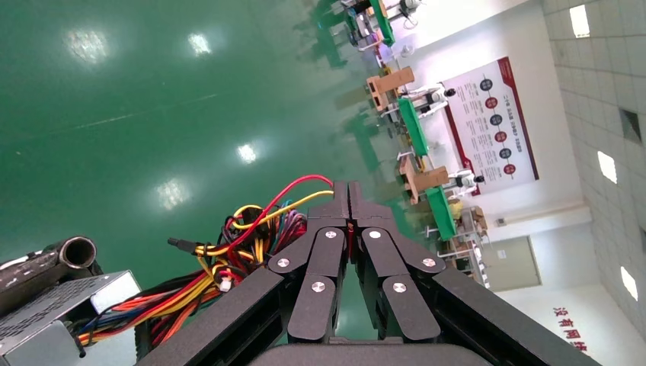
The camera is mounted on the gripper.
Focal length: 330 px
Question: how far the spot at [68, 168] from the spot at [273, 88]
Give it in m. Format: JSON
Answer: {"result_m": 2.06}

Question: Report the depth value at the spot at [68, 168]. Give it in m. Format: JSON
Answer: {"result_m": 1.30}

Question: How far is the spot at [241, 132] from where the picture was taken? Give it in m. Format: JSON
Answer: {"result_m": 2.46}

